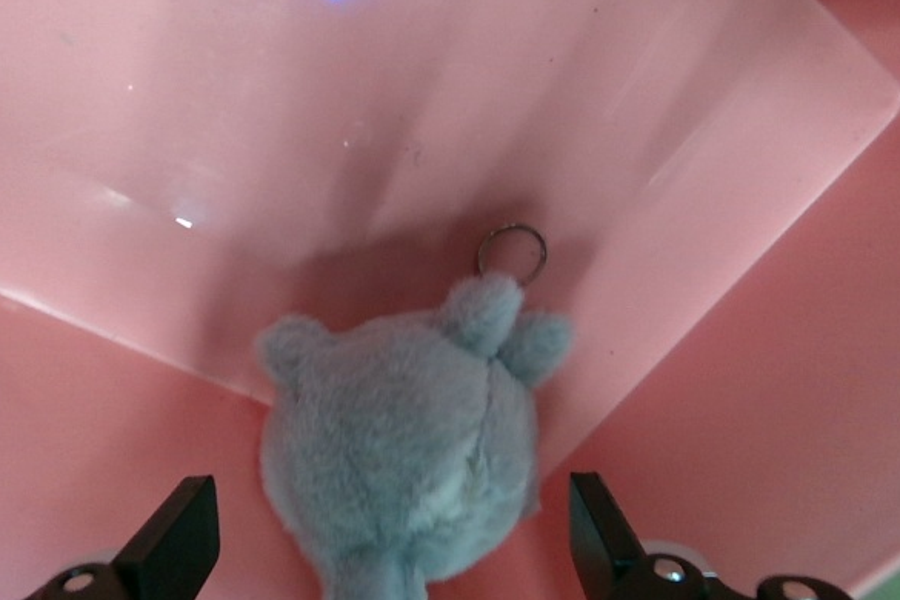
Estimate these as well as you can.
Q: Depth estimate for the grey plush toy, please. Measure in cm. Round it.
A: 17 centimetres
